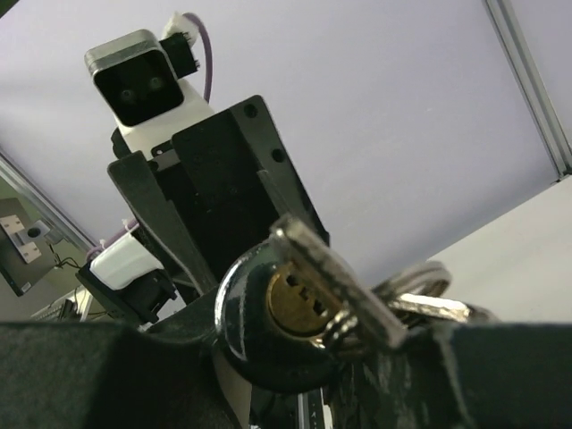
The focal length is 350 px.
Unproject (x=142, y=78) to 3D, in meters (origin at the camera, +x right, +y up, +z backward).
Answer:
(-0.081, 0.077, -0.192)

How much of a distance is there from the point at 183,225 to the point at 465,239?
0.749 meters

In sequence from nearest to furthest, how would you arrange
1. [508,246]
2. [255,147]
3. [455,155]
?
[255,147] → [508,246] → [455,155]

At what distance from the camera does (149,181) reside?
0.185 meters

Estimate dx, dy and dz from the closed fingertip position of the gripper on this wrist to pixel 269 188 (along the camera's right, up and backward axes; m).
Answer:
(-0.010, 0.035, -0.041)

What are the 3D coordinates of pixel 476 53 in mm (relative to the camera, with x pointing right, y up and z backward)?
(379, 334, -698)

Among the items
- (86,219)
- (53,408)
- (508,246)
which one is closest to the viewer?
(53,408)

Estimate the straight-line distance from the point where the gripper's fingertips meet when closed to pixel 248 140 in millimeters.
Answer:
80

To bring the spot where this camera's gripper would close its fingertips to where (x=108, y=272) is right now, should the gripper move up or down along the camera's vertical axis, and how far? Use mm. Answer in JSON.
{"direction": "down", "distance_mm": 51}

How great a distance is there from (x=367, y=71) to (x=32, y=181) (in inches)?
30.81

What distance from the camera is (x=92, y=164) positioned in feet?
2.550

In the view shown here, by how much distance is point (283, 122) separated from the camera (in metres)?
0.749

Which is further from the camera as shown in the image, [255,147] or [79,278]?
[79,278]

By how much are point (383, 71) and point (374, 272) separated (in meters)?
0.470

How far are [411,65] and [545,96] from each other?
0.281 metres

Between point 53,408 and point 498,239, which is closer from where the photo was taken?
point 53,408

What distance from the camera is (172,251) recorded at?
0.173m

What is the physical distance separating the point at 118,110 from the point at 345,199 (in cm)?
65.8

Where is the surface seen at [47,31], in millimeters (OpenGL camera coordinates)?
(-472, 366, -677)

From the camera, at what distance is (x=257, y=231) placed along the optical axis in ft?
0.715

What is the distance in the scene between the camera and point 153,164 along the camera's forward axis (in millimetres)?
205

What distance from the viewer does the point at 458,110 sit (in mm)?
741

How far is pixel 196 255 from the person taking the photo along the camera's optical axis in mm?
172

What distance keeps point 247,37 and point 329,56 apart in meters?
0.167

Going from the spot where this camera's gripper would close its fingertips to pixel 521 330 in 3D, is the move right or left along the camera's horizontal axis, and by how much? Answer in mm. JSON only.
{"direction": "right", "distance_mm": 24}

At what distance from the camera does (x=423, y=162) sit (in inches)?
30.79
